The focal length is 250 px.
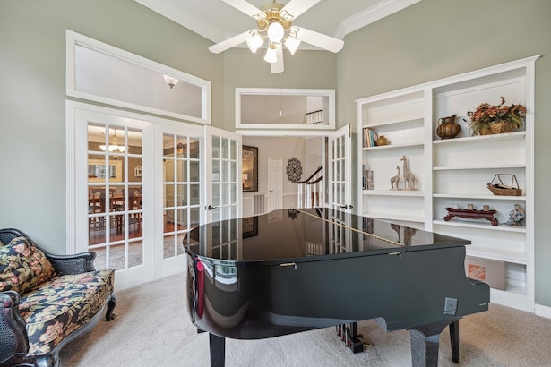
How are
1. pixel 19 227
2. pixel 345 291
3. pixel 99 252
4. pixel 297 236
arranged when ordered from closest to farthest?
pixel 345 291 < pixel 297 236 < pixel 19 227 < pixel 99 252

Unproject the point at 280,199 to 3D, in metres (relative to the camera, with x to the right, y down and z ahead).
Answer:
(0.16, 0.48, 7.60)

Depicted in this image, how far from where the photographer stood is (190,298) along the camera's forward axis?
1398 millimetres

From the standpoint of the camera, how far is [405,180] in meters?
3.25

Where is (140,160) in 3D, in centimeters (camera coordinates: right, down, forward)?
(-167, -28, 305)

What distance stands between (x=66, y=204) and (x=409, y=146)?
3.93 metres

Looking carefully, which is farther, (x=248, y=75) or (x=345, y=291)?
(x=248, y=75)

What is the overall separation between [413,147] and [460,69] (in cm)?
96

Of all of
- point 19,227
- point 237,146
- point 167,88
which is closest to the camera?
point 19,227

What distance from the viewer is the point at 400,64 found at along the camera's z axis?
3.20 m

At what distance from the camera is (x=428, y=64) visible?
9.77 feet

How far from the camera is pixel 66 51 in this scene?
243 cm

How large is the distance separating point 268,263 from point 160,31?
3403 mm

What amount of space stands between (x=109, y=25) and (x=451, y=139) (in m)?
4.02

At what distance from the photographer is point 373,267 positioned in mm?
1316

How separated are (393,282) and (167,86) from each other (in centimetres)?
344

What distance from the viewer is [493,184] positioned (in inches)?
105

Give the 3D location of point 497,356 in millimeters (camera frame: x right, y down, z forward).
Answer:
(1571, 1227, 1796)

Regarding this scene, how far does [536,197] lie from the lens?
92.2 inches

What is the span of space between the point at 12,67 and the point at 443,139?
14.2ft

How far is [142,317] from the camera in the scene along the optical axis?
230cm

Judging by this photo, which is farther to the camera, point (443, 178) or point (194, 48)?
point (194, 48)
